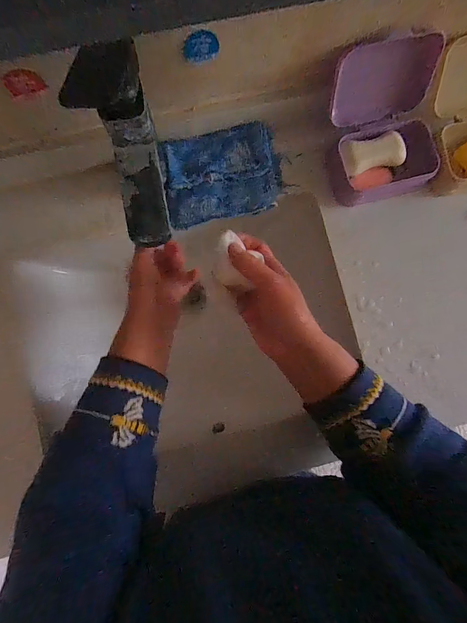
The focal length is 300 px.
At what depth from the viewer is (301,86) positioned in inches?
15.18

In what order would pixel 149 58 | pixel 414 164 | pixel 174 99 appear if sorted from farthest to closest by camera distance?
pixel 414 164 > pixel 174 99 > pixel 149 58

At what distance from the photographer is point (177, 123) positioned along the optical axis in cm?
38.5

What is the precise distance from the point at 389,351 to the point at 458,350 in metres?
0.101

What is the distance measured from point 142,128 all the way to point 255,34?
0.633 feet

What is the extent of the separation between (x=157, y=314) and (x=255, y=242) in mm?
134

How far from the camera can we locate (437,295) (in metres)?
0.428

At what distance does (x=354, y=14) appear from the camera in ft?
1.095

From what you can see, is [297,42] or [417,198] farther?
[417,198]

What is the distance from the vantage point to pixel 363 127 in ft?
1.323

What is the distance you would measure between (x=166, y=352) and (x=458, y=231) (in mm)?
437

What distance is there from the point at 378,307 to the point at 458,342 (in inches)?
4.93

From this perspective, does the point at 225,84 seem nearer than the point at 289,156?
Yes

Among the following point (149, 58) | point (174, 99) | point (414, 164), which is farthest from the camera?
point (414, 164)

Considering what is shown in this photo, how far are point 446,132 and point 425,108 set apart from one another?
4.2cm

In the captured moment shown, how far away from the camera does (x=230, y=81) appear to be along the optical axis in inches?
14.99

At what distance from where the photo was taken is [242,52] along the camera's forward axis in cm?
36.3

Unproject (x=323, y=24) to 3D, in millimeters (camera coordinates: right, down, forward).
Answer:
(103, -329, 345)

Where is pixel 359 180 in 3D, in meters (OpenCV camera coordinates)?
(0.171, -0.177, 0.406)

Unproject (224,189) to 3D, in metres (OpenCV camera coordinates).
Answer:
(-0.012, -0.168, 0.414)

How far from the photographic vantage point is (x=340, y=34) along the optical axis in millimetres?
348

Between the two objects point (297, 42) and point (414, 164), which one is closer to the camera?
point (297, 42)

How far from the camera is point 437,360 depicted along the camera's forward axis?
41.1 centimetres
